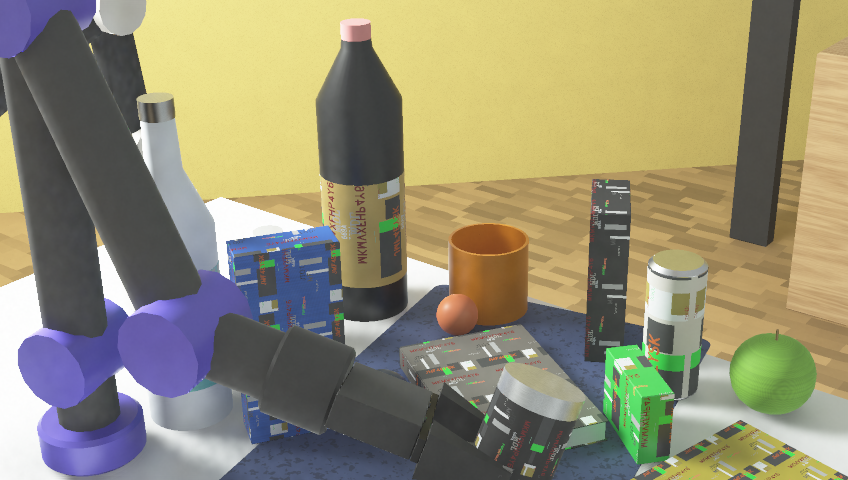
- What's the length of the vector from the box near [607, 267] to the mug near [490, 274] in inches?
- 5.5 inches
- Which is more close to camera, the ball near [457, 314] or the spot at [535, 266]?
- The ball near [457, 314]
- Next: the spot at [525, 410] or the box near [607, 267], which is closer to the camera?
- The spot at [525, 410]
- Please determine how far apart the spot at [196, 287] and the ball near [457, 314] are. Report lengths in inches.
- 15.2 inches
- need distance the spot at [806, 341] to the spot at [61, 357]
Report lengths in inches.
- 78.3 inches
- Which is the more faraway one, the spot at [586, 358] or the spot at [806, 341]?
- The spot at [806, 341]
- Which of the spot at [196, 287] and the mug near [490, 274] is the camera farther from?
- The mug near [490, 274]
